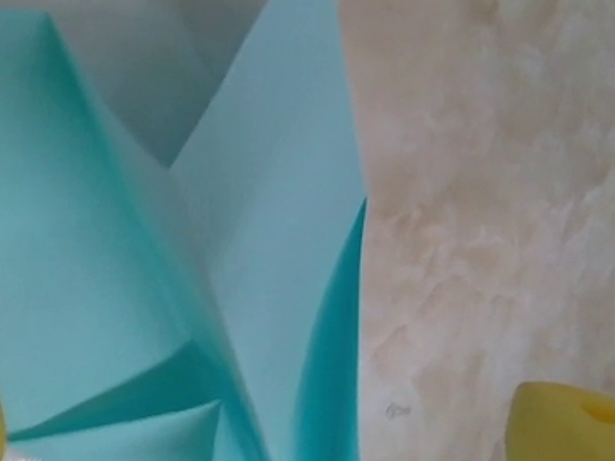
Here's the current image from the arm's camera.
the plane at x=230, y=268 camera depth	179 millimetres
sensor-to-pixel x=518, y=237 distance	281 millimetres
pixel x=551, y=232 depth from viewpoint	299 millimetres
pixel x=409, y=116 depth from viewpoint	226 millimetres
